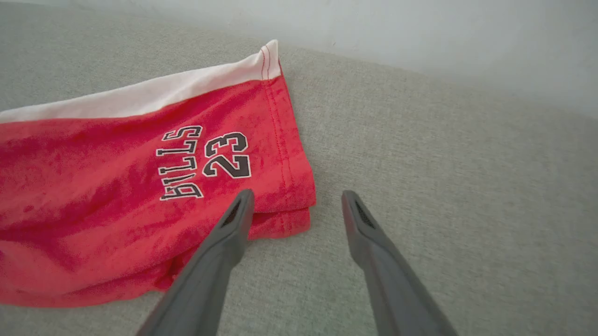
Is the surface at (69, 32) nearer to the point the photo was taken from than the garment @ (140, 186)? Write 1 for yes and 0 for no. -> 0
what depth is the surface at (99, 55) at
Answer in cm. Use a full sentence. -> The distance between the lens and the surface at (99, 55) is 24.5 centimetres.
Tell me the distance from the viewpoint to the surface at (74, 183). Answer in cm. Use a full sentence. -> The surface at (74, 183) appears at a camera distance of 16.7 centimetres.
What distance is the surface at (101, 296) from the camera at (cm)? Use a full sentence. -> Seen from the camera, the surface at (101, 296) lies at a depth of 13.8 centimetres.
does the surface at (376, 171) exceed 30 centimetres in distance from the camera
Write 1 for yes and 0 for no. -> 0
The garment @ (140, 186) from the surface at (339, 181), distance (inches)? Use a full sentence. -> The distance separating the garment @ (140, 186) and the surface at (339, 181) is roughly 5.7 inches.
